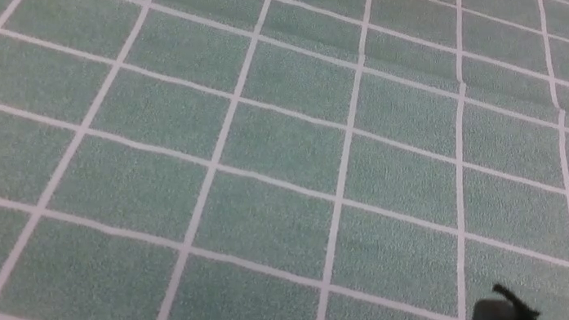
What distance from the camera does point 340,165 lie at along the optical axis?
0.279 meters

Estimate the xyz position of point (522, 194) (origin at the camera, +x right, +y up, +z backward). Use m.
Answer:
(0.095, -0.014, -0.293)

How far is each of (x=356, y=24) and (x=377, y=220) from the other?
11.9cm

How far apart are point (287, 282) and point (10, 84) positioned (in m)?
0.122

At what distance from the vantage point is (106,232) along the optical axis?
234 millimetres

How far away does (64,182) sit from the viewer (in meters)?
0.243

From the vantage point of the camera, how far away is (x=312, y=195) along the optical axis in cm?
26.5

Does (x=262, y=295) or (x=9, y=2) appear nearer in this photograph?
(x=262, y=295)

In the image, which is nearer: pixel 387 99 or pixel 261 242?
pixel 261 242

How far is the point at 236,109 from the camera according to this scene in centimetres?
28.6

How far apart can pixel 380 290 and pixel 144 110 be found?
0.354ft

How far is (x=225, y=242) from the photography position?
0.242 m

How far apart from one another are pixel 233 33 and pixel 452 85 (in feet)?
0.332

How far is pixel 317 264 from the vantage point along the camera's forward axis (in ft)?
0.805

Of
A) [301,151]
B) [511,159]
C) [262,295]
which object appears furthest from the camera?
[511,159]

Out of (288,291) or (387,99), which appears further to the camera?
(387,99)

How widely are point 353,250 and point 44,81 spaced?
0.127m

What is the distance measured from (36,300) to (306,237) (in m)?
0.089

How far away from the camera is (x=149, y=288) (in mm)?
224

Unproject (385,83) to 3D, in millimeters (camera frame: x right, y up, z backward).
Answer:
(44, 33, -321)

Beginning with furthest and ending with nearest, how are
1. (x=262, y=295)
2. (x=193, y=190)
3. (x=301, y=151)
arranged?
(x=301, y=151)
(x=193, y=190)
(x=262, y=295)

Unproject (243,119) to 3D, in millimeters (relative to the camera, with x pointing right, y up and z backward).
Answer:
(-16, 16, -284)

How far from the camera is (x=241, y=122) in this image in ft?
0.925
